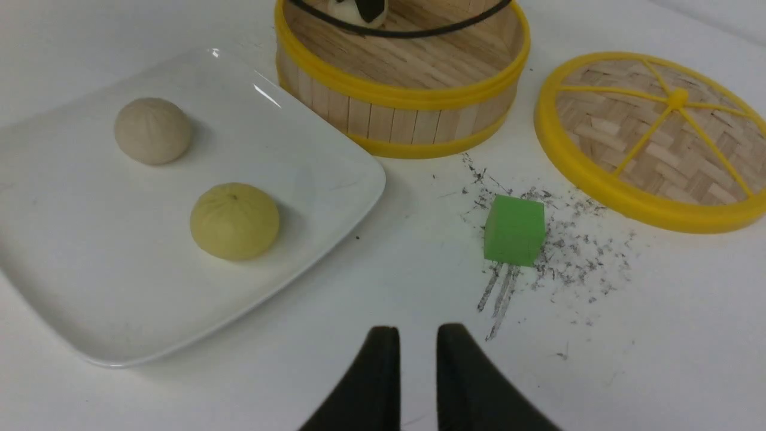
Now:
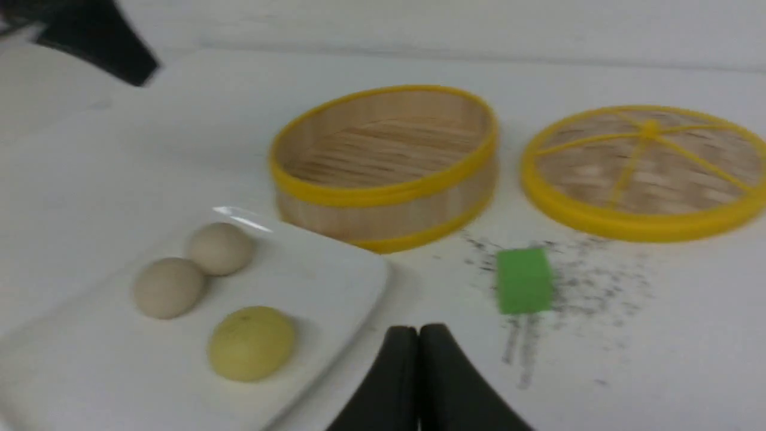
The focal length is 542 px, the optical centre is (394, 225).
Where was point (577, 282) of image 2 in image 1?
[563, 245]
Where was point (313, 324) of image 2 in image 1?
[298, 218]
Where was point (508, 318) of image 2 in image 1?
[490, 265]
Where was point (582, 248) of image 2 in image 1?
[577, 209]
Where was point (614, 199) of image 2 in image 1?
[623, 166]
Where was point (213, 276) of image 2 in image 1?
[200, 130]
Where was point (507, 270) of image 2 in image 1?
[501, 217]
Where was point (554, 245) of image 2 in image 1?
[551, 198]
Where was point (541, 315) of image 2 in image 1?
[521, 269]
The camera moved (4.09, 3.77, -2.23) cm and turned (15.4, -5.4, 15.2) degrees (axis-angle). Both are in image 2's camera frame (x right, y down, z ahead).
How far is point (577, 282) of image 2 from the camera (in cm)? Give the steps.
Same point in image 1: (563, 245)
Lens distortion: small
Corrected for the turn = (563, 245) rotated by (-15.4, 5.4, -15.2) degrees = (647, 341)
Shift in x = 647 − 577 = 70 px
Pixels from centre = 647 − 394 = 253 px
Depth = (focal length × move right − pixels from centre × move ahead) / shift = (542 × 4.09 − 253 × (-2.23)) / 70 = (2216.78 − (-564.19)) / 70 = 2780.97 / 70 = 39.7 cm
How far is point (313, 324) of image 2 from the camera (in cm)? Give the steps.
Same point in image 1: (298, 218)
Lens distortion: small
Corrected for the turn = (298, 218) rotated by (-15.4, 5.4, -15.2) degrees = (368, 384)
Shift in y = 384 − 324 = 60 px
Pixels from centre = 384 − 225 = 159 px
Depth = (focal length × move down − pixels from centre × move ahead) / shift = (542 × 3.77 − 159 × (-2.23)) / 60 = (2043.34 − (-354.57)) / 60 = 2397.91 / 60 = 40.0 cm
